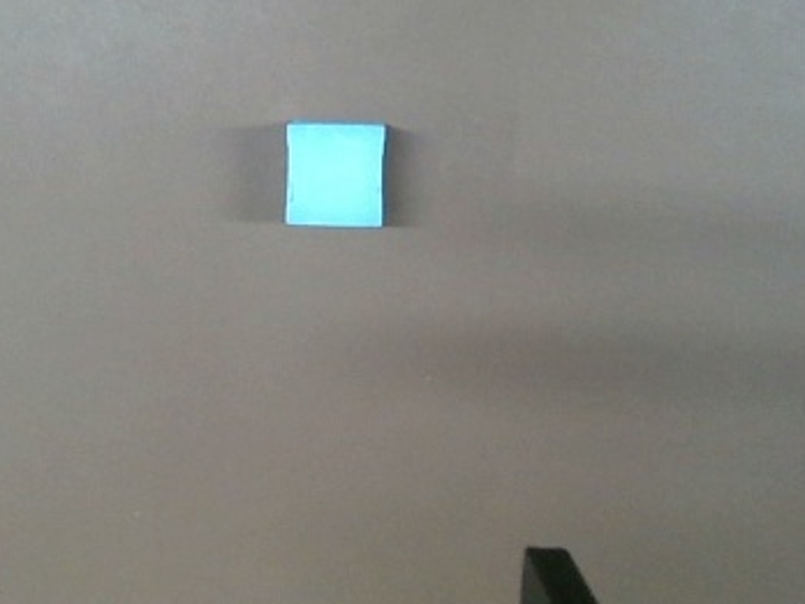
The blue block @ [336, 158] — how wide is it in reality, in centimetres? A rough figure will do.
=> 6 cm
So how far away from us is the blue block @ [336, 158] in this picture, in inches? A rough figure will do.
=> 21 in
